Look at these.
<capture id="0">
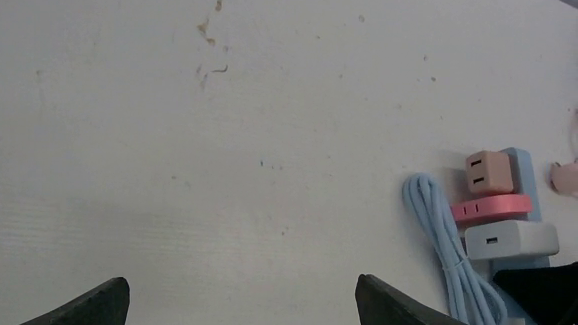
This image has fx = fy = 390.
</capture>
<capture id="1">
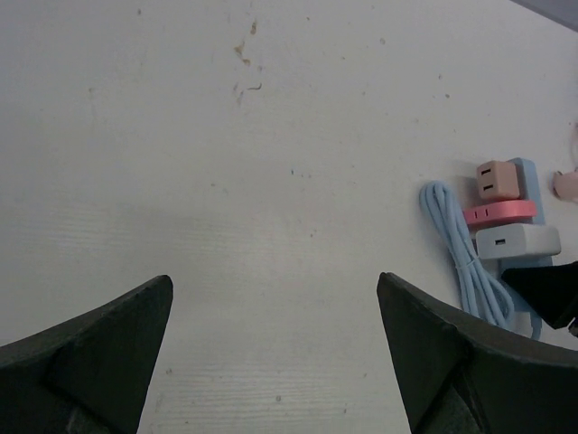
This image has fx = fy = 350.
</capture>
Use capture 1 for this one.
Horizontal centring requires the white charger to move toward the left.
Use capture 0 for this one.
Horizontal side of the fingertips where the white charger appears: right
